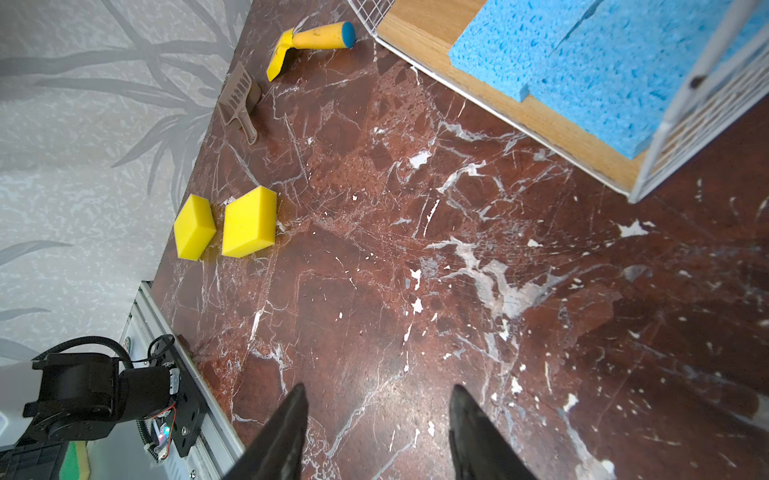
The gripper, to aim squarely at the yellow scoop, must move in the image up.
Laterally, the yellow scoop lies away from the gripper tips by 8 cm to the left.
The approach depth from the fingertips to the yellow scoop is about 38 cm.
